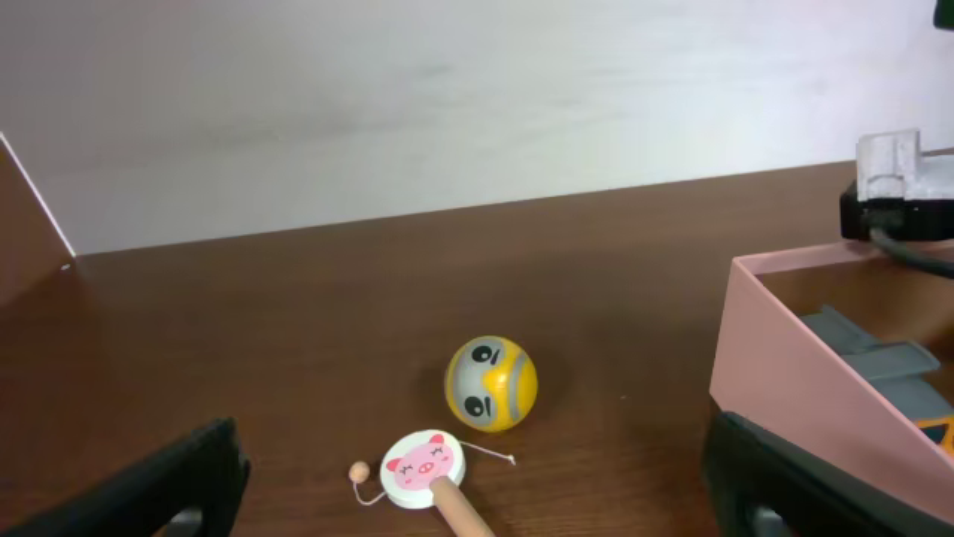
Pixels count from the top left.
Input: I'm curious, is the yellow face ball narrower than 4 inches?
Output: Yes
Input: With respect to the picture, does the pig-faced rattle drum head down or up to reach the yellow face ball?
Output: up
